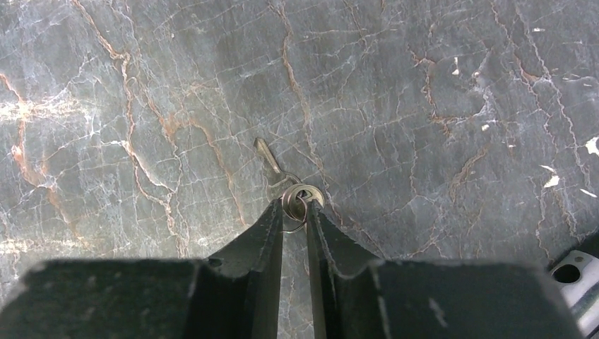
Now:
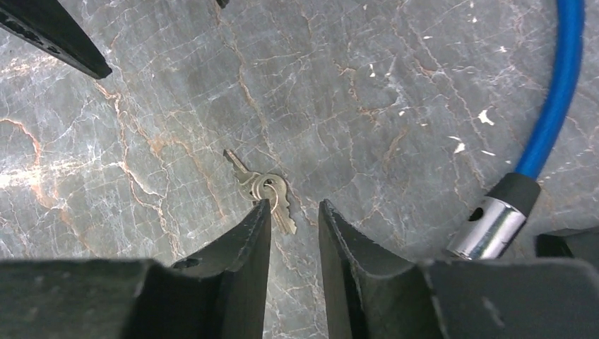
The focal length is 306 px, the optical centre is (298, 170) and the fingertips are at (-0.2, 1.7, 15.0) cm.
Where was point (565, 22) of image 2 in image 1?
out of view
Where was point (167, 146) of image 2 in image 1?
[182, 129]
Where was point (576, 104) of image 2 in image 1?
out of view
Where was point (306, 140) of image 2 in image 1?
[359, 146]
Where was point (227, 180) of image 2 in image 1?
[254, 182]
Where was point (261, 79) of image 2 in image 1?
[310, 58]
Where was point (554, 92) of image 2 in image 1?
out of view
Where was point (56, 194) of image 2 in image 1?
[44, 170]
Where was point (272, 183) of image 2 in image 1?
[307, 196]
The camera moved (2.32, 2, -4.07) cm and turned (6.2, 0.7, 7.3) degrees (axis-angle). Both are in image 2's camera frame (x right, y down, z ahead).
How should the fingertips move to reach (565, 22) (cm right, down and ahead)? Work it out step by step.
In image 1: out of view, so can't triangulate
Estimated depth ~ 18.6 cm
Right of the camera ~ 16.4 cm
Down from the camera ~ -9.1 cm
From the fingertips = (right, down, depth) - fingertips = (16.4, -9.1, 18.6) - (-0.2, 1.7, 15.0) = (16.6, -10.8, 3.6) cm
Between the fingers? no
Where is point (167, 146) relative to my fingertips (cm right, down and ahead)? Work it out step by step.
In image 1: (182, 129)
Lens distortion: small
Corrected for the turn = (182, 129) rotated by (-6.2, -0.7, -7.3) degrees = (176, 177)
Parallax in y = 177 - 146 = 31 px
Pixels from centre = 177 - 170 = 7 px
Depth = (focal length * move down - pixels from centre * move ahead) / parallax = (306 * 2 - 7 * (-4.07)) / 31 = (612 - (-28.49)) / 31 = 640.49 / 31 = 20.7 cm
Right of the camera = (x - centre x) * depth / focal length = (167 - 298) * 20.7 / 306 = -8.9 cm
Down from the camera = (y - centre y) * depth / focal length = (146 - 170) * 20.7 / 306 = -1.6 cm
From the fingertips = (right, down, depth) - fingertips = (-8.9, -1.6, 20.7) - (-0.2, 1.7, 15.0) = (-8.7, -3.3, 5.7) cm
Between the fingers? no
